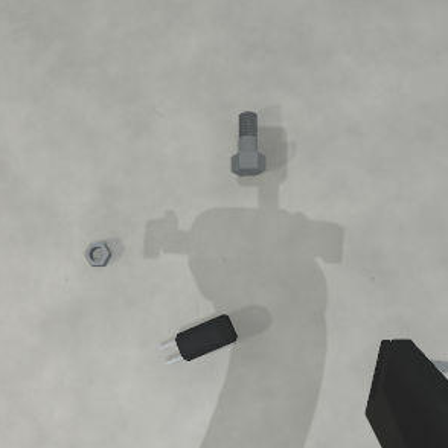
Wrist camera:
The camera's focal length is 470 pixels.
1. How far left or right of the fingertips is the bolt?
Right: 6 centimetres
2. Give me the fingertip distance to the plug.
26 centimetres
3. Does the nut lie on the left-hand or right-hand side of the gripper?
Left
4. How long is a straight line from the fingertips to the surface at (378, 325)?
31 centimetres
